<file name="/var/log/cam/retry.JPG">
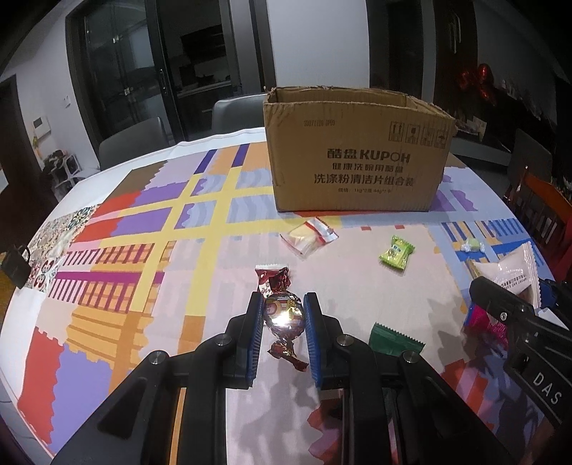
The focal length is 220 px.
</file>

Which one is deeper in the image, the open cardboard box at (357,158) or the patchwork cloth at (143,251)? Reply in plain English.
The farther one is the patchwork cloth.

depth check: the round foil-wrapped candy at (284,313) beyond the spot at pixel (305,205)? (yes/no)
no

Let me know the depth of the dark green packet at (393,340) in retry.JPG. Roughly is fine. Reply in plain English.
16 cm from the camera.

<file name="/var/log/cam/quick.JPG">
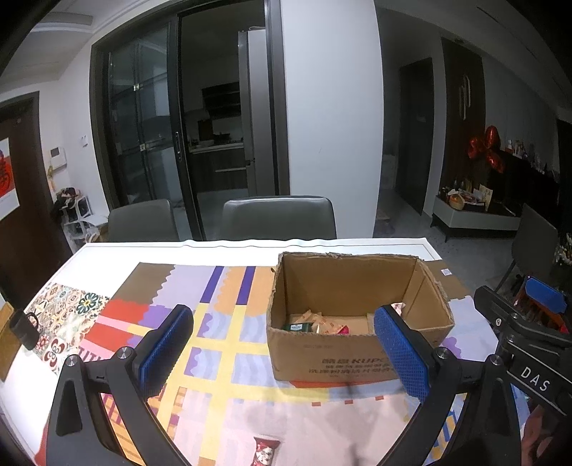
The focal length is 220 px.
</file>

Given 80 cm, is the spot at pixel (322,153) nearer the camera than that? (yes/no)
no

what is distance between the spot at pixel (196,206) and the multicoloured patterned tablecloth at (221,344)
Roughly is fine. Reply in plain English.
About 144 cm.

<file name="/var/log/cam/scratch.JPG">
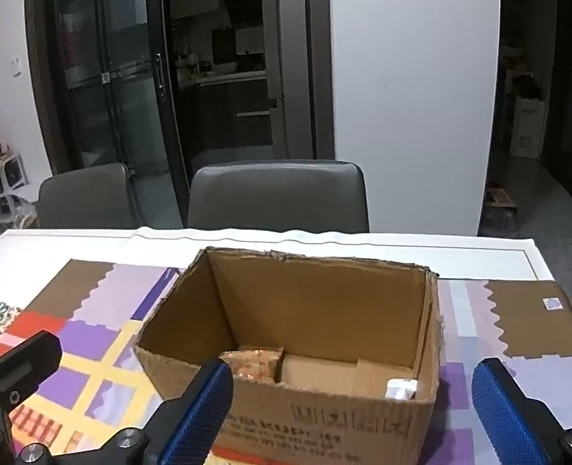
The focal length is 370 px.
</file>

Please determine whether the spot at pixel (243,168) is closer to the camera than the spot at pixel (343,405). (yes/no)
no

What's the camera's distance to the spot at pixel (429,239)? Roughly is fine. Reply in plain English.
Its depth is about 63 cm.

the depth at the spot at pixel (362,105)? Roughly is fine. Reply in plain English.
Close to 128 cm.

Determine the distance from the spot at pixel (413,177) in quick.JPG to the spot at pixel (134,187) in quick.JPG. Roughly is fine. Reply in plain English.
Around 332 cm.

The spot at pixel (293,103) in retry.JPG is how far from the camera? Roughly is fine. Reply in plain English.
It's roughly 19 cm from the lens.

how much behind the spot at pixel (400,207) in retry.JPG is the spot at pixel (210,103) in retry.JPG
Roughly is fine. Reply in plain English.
The spot at pixel (210,103) in retry.JPG is farther by 241 cm.

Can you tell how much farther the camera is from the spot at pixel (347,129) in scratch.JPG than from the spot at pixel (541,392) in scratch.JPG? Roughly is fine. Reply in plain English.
102 cm, approximately.

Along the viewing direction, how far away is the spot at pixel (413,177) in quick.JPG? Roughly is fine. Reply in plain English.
About 261 cm.

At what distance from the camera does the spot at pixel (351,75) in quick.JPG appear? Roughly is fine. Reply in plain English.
It's about 96 cm away.

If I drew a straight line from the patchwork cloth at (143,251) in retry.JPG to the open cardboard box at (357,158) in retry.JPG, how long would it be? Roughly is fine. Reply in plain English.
About 32 cm, straight-line.

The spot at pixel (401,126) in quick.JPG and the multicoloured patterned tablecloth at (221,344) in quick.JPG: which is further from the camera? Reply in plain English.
The spot at pixel (401,126) in quick.JPG is farther.

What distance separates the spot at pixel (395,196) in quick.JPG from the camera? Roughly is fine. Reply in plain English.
It's about 307 cm away.

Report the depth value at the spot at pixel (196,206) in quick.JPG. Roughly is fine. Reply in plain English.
Approximately 160 cm.

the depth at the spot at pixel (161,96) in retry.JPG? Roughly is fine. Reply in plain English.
The camera is 112 cm from the spot at pixel (161,96) in retry.JPG.

